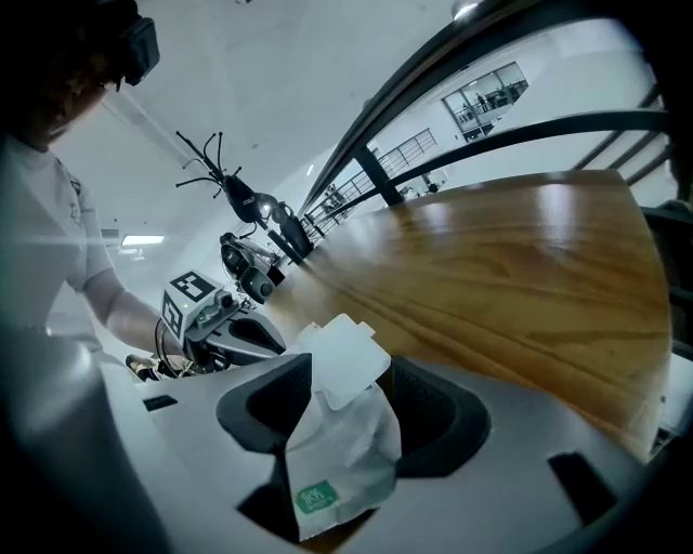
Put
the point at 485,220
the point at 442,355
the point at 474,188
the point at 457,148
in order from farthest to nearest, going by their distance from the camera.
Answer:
the point at 457,148 → the point at 474,188 → the point at 485,220 → the point at 442,355

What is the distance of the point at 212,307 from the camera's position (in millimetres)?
198

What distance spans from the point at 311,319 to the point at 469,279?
26.9 cm

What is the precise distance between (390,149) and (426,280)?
6.62m

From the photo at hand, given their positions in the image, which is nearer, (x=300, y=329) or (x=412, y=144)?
(x=300, y=329)

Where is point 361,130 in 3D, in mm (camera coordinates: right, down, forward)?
(45, -464, 420)

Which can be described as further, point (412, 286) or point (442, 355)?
point (412, 286)

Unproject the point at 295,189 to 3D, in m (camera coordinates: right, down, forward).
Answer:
(-1.612, -2.666, 4.619)

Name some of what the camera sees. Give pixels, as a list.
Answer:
- bright white hall (272, 66)

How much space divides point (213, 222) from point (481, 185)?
17.490 feet

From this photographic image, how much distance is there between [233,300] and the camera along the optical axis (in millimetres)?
231

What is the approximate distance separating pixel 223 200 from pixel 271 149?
178.6cm

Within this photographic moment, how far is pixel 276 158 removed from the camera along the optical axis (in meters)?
3.46

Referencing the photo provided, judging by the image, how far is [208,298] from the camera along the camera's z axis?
19.1 centimetres

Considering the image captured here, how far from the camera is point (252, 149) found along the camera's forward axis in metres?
2.92

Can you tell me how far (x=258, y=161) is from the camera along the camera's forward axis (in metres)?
3.23

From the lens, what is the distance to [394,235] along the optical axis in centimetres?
33.3

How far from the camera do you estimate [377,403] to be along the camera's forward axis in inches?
4.32
